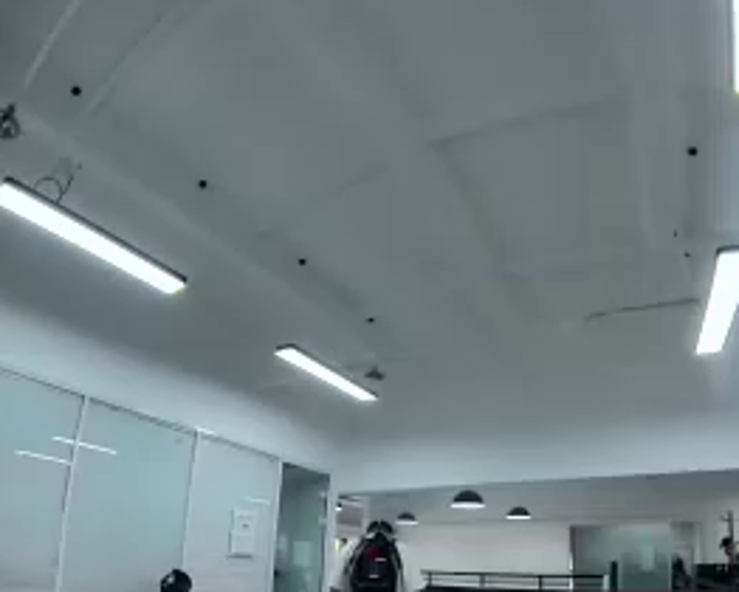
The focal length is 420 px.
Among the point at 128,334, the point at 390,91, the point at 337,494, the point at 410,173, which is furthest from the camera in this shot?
the point at 337,494

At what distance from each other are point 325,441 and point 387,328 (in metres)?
1.659

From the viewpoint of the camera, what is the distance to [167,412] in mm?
3481

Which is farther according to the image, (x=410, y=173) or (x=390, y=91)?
(x=410, y=173)

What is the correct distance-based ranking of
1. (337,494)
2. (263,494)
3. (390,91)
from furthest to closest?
(337,494)
(263,494)
(390,91)

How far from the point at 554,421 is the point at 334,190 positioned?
9.911 ft

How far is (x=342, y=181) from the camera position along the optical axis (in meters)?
3.038

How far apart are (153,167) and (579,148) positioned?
106.27 inches

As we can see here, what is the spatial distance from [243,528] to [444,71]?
12.979 ft

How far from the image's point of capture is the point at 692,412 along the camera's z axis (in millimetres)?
3315

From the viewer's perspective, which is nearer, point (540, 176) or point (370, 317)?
point (540, 176)

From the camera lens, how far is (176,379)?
3.684 m

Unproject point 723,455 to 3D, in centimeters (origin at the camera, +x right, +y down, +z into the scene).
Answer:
(324.1, 118.2, 295.0)

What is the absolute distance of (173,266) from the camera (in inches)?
148.58

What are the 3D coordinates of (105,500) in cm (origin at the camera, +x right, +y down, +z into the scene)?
(-205.9, 137.3, 272.8)

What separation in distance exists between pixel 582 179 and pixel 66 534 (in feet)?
13.897

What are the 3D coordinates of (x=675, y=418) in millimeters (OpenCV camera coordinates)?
(2922, 960, 3375)

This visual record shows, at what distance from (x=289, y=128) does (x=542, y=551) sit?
17.377ft

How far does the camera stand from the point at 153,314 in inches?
145.04

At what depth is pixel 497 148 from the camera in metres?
2.654

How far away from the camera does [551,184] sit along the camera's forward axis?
279.7cm

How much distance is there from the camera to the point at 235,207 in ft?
10.756
